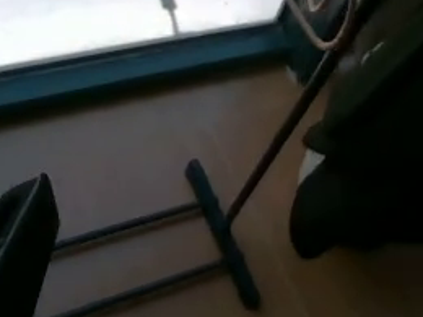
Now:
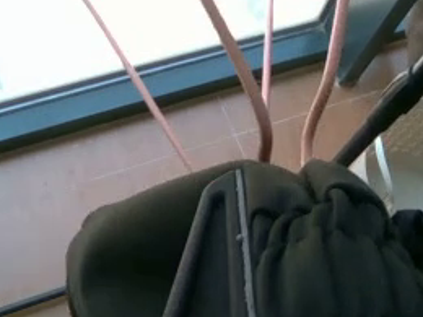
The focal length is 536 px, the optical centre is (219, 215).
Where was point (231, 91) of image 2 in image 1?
[205, 80]
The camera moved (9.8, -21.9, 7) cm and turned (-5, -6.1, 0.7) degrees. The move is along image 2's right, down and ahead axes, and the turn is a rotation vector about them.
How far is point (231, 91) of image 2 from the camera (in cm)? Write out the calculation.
In image 1: (205, 80)
Lens distortion: small
Corrected for the turn = (205, 80) rotated by (5, 6.1, -0.7) degrees = (261, 28)
Disparity in y = 28 - 91 = -63 px
Pixels from centre = 28 - 215 = -187 px
Depth = (focal length · move down - pixels from centre · move ahead) / disparity = (536 · (-21.9) - (-187) · 7) / (-63) = (-11738.4 - (-1309)) / (-63) = -10429.4 / (-63) = 165.5 cm
